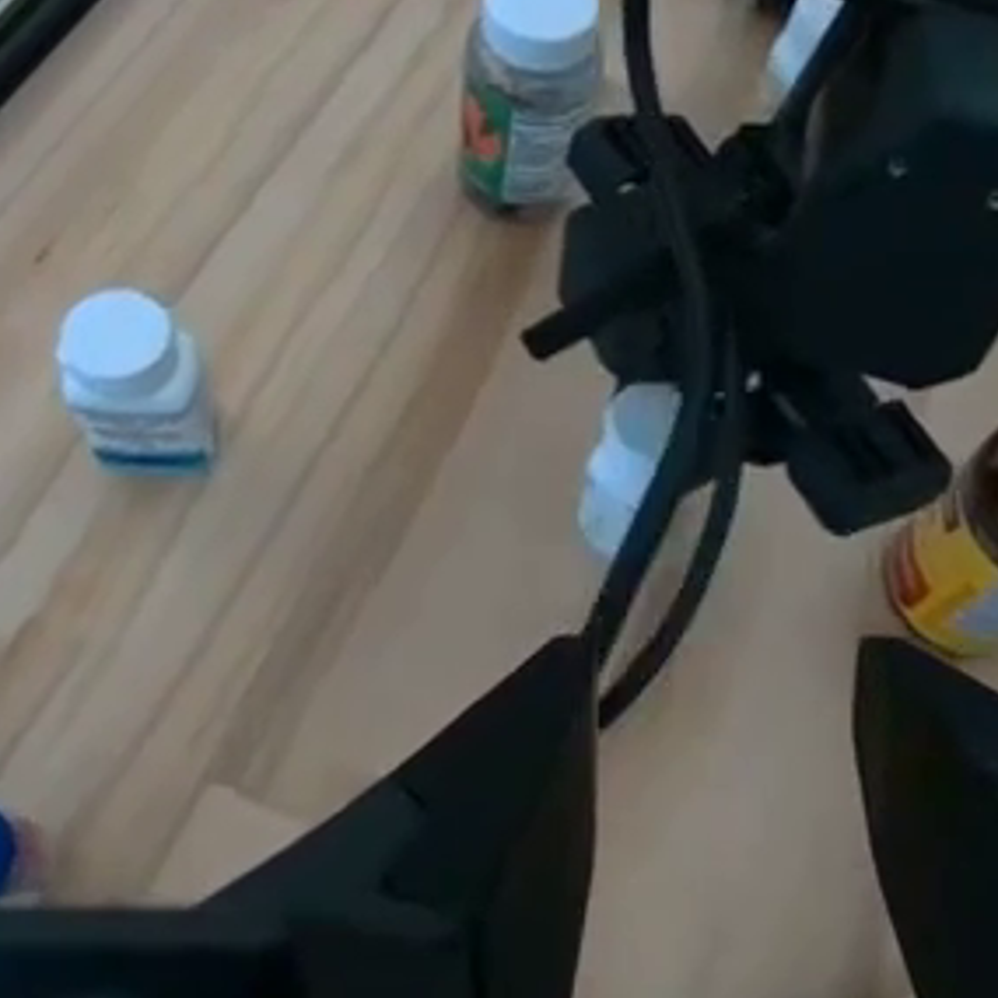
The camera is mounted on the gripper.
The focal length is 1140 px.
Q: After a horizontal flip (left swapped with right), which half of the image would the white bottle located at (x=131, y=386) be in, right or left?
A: Right
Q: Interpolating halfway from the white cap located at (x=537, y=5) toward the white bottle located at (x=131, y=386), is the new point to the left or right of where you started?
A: Left
